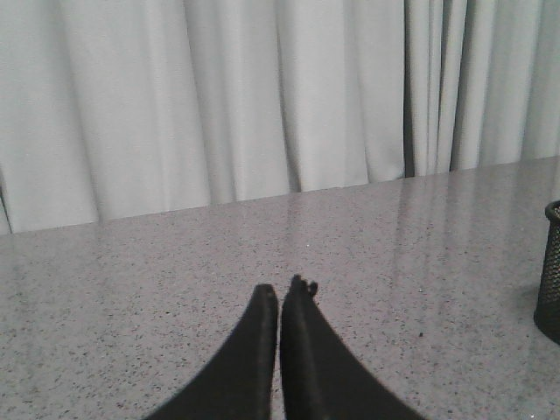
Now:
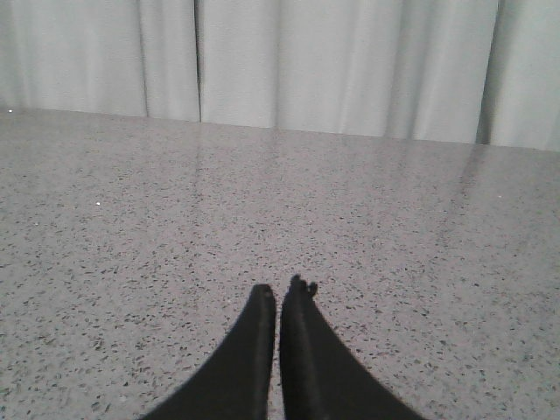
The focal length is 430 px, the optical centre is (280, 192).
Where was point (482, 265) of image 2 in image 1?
hidden
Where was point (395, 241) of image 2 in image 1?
[218, 323]
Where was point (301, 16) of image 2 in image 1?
[100, 111]
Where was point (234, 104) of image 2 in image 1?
[47, 207]
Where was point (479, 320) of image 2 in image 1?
hidden
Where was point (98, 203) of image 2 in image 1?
out of view
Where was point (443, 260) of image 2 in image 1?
hidden
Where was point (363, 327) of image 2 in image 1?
out of view
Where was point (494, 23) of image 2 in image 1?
[279, 92]
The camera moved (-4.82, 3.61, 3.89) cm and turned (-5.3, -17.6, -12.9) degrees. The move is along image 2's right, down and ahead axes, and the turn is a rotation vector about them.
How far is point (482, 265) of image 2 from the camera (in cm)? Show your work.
Same point in image 1: hidden, so can't triangulate
Depth: about 31.8 cm
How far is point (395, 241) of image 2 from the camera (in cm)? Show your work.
Same point in image 1: (218, 323)
Lens distortion: small
Without the rotation = (218, 323) rotated by (5.3, 17.6, 12.9) degrees = (327, 278)
Shift in x = 327 - 395 = -68 px
Pixels from centre = 327 - 280 = 47 px
Depth = (focal length * move right - pixels from centre * move ahead) / shift = (430 * (-4.82) - 47 * 3.89) / (-68) = (-2072.6 - 182.83) / (-68) = -2255.43 / (-68) = 33.2 cm
